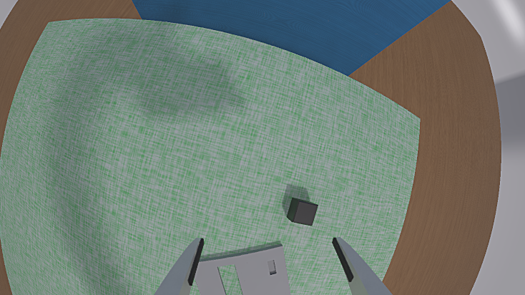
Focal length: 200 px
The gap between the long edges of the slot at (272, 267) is 1.0 cm.
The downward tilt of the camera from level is 79°.
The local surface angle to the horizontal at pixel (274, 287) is 0°.
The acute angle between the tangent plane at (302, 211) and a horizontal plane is 0°.
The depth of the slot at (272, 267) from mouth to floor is 0.5 cm.
